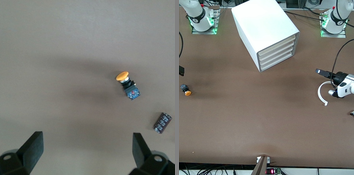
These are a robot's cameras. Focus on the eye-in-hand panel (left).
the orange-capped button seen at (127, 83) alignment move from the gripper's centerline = Right: 3.7in, up: 0.8in.
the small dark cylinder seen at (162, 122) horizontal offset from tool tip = Right: 8.2in.
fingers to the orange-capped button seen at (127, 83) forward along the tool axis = 10.9in.
